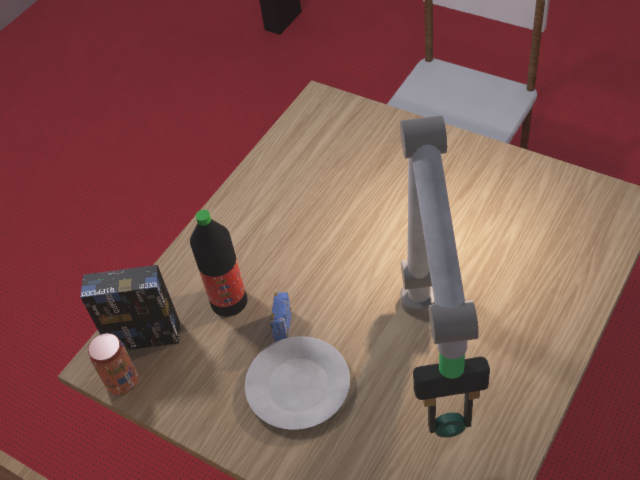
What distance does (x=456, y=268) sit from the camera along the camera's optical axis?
4.707 feet

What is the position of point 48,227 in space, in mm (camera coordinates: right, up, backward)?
(-1056, 49, -3388)

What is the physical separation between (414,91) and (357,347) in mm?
1319

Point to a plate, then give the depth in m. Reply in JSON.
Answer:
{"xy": [297, 382], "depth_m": 1.892}

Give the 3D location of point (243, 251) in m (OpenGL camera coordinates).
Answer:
(-0.188, -0.028, -2.145)

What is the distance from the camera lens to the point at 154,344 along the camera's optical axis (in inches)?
78.14

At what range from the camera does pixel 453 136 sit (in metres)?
2.33

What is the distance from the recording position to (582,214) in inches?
83.30

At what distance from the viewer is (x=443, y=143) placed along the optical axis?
1465 mm

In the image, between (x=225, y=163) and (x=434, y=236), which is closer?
(x=434, y=236)

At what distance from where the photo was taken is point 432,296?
1.96 m

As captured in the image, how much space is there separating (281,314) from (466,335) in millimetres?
601

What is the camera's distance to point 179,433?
6.056 ft

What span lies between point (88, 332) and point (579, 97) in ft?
7.02

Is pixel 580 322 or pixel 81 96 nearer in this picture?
pixel 580 322

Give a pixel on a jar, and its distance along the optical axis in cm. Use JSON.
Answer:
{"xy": [113, 364], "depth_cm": 182.4}

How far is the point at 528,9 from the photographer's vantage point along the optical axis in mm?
2721

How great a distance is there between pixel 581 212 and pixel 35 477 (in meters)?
1.38
